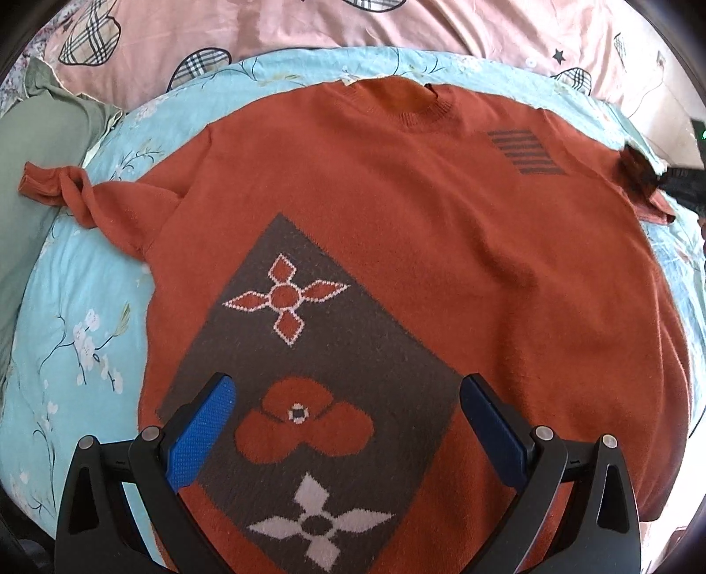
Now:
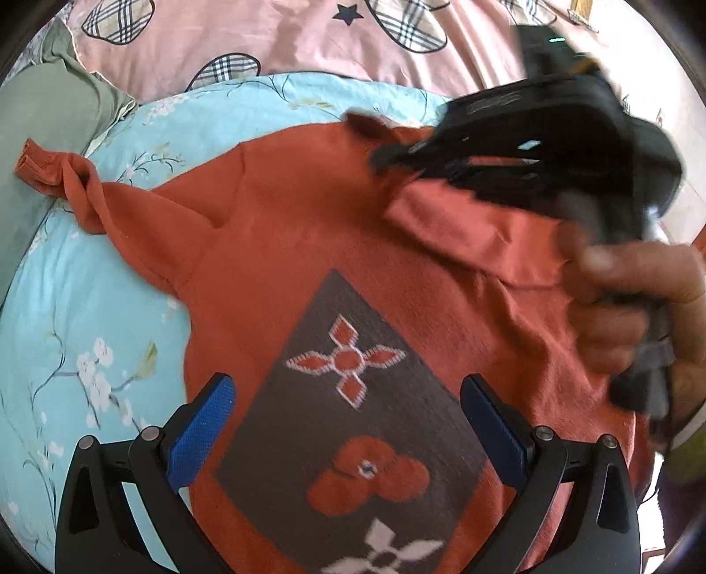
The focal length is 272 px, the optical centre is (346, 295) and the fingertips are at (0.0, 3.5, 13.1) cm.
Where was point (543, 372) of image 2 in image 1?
[533, 307]
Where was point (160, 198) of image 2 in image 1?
[141, 186]
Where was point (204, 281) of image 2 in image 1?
[164, 243]
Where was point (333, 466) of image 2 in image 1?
[261, 407]
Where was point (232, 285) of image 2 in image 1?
[187, 242]
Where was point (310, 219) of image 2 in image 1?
[262, 174]
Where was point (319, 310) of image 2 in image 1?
[261, 251]
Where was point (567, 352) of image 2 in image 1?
[564, 281]
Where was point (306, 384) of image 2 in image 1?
[242, 323]
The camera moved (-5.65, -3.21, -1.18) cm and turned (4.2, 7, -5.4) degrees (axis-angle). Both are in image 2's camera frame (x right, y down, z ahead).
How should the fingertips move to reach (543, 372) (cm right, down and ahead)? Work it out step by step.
Match in image 1: (533, 307)
Lens distortion: too large to triangulate
Depth by eye ≈ 16.3 cm
Right of the camera ≈ 15.2 cm
Down from the camera ≈ 6.0 cm
Offset = (right, down, depth) - fingertips = (15.2, 6.0, 16.3) - (0.0, 3.5, 13.1) = (15.2, 2.5, 3.2) cm
Would the fingertips close on that exact spot? no
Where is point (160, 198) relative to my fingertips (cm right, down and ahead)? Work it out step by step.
Match in image 1: (141, 186)
Lens distortion: too large to triangulate
Depth by eye ≈ 19.7 cm
Right of the camera ≈ -17.3 cm
Down from the camera ≈ -8.9 cm
Offset = (right, down, depth) - fingertips = (-17.3, -8.9, 19.7) - (0.0, 3.5, 13.1) = (-17.3, -12.4, 6.6) cm
Would the fingertips close on that exact spot? no
